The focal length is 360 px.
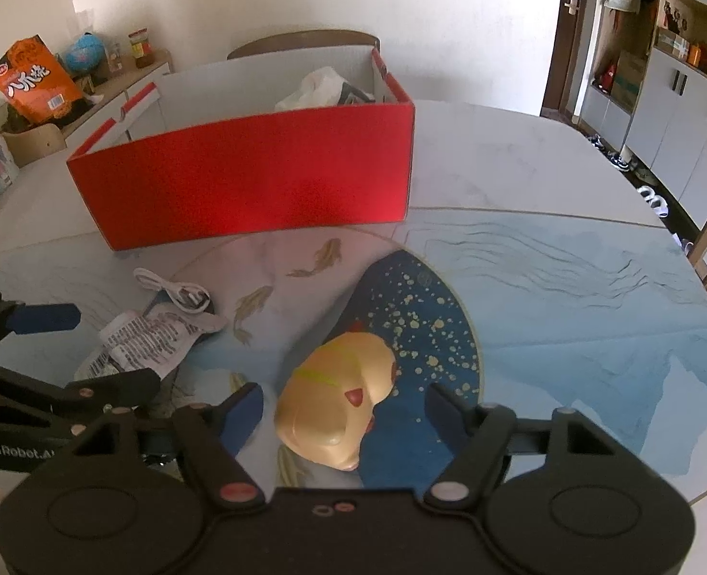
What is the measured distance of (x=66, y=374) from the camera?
0.670 ft

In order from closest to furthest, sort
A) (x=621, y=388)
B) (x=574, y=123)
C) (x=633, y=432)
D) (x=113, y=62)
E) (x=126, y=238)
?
(x=633, y=432) → (x=621, y=388) → (x=126, y=238) → (x=113, y=62) → (x=574, y=123)

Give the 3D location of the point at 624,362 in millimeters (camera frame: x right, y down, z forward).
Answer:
(201, 52, 204)

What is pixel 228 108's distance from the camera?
388 mm

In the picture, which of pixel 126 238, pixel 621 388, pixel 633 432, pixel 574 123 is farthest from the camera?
pixel 574 123

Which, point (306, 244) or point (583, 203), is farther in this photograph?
point (583, 203)

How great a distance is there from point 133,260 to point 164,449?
0.264m

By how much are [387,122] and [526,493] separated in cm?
22.8

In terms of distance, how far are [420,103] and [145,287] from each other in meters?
0.449

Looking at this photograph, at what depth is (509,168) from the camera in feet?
1.191

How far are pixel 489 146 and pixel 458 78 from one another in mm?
828

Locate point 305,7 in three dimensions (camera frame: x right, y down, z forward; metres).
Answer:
(-0.140, -0.852, 0.832)

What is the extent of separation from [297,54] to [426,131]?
186 millimetres

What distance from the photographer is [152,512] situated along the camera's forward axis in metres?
0.044

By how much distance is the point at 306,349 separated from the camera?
0.221 metres

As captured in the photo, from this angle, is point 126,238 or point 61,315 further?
point 126,238

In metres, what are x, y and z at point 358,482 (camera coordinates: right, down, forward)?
(0.003, 0.102, 0.167)

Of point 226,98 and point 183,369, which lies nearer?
point 183,369

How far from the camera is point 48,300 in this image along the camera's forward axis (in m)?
0.254

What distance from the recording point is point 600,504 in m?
0.044

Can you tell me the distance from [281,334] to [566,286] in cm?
22.1

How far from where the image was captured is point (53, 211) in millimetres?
360

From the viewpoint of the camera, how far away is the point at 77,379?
17.8 cm
